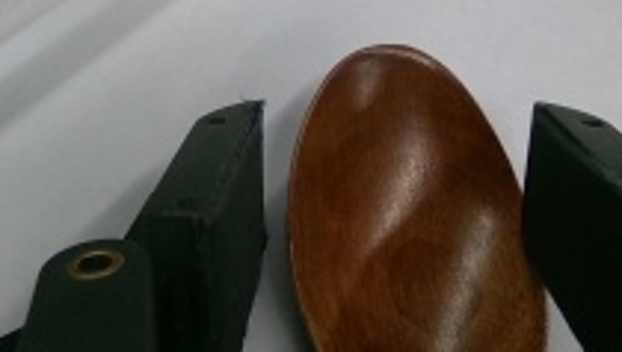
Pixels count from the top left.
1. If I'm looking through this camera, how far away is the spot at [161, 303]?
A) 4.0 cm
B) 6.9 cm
B
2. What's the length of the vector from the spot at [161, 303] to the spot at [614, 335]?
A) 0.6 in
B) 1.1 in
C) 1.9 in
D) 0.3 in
C
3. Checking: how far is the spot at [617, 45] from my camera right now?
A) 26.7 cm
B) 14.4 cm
B
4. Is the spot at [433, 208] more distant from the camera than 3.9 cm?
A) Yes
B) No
A
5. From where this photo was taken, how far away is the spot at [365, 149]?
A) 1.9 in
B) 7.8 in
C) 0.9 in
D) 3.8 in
D
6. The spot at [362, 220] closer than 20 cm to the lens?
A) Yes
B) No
A
